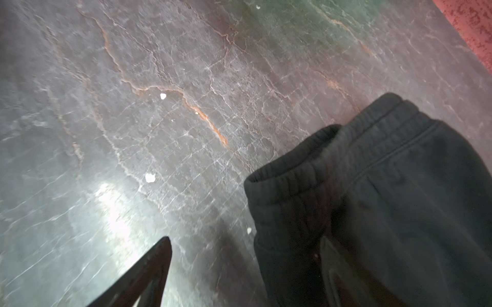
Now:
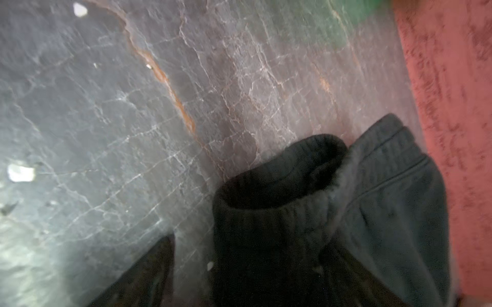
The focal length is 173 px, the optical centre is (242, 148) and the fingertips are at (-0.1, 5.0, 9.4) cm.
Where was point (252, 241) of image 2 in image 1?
[262, 200]
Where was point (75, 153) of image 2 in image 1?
[169, 166]
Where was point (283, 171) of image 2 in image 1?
[297, 160]
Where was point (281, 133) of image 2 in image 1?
[293, 133]
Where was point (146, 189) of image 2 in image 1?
[204, 182]
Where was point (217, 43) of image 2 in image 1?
[234, 85]
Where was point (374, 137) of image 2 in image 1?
[366, 117]
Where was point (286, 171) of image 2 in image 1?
[300, 159]
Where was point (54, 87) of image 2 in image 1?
[157, 136]
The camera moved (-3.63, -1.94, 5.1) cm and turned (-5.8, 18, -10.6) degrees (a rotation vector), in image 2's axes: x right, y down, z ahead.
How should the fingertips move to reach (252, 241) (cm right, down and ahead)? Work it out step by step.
Same point in image 1: (262, 200)
Lens distortion: small
With the camera's turn undone = (262, 200) rotated by (5.8, -18, 10.6) degrees = (199, 180)
Shift in y = 180 − 241 = -61 px
Pixels from centre = 180 − 148 = 32 px
Depth = (focal length × move down − pixels from centre × move ahead) ÷ shift = (173 × (-1.94) − 32 × 5.1) ÷ (-61) = (-335.62 − 163.2) ÷ (-61) = -498.82 ÷ (-61) = 8.2 cm
Right of the camera ≈ 0.4 cm
Down from the camera ≈ 4.1 cm
Offset = (right, down, depth) − fingertips = (0.4, 4.1, 8.2) − (-0.1, 5.0, 9.4) = (0.5, -0.9, -1.2) cm
Would closing now pinch that exact spot? maybe
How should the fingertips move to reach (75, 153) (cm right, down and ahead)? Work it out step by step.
Same point in image 1: (169, 166)
Lens distortion: small, but non-square pixels can throw off triangulation
Depth by eye ≈ 8.3 cm
Right of the camera = (x − centre x) × depth ÷ focal length = (75 − 242) × 8.3 ÷ 173 = -8.0 cm
Down from the camera = (y − centre y) × depth ÷ focal length = (153 − 148) × 8.3 ÷ 173 = 0.2 cm
Offset = (right, down, depth) − fingertips = (-8.0, 0.2, 8.3) − (-0.1, 5.0, 9.4) = (-7.9, -4.8, -1.1) cm
Would closing now pinch that exact spot? no
